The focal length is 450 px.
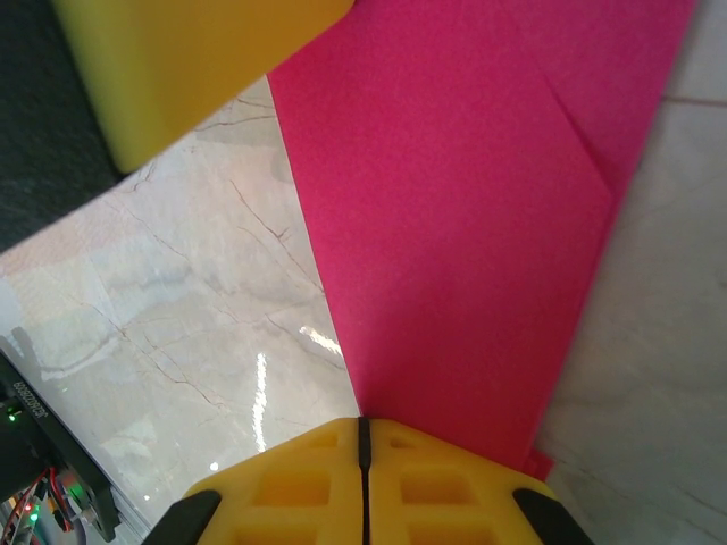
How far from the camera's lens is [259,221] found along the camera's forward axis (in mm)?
93

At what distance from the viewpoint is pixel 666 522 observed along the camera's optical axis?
6.1 cm

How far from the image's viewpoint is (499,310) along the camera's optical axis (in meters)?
0.066

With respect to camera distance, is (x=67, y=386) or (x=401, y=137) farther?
(x=67, y=386)

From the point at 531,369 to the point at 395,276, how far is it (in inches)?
1.01

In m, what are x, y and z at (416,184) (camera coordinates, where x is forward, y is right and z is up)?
(0.067, 0.009, 0.013)

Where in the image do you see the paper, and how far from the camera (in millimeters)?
(477, 227), 63 millimeters

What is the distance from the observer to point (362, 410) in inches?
3.64

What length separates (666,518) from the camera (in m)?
0.061

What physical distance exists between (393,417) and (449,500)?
0.021 metres

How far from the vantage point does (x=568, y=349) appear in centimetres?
6.1

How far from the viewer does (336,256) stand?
82mm

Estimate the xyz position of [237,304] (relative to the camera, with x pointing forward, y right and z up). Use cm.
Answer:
(11.0, -3.0, -0.8)

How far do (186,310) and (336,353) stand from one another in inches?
2.26

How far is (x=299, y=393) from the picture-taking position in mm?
107

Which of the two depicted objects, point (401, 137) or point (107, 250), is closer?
point (401, 137)

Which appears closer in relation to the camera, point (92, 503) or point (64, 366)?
point (64, 366)
